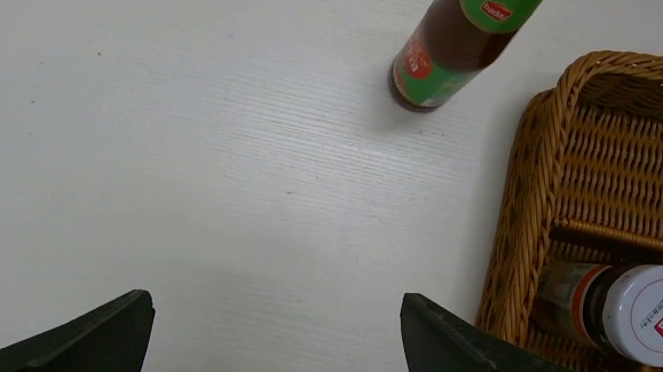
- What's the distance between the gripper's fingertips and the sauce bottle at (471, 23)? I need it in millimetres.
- 191 millimetres.
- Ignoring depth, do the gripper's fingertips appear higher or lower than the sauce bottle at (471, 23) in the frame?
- Lower.
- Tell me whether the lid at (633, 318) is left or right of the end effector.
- Right.
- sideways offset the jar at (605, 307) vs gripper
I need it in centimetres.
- Right: 19.8 centimetres.
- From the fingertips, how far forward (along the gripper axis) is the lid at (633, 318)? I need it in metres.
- 0.056 metres.
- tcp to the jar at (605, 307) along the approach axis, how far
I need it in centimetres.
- 6.6 centimetres.
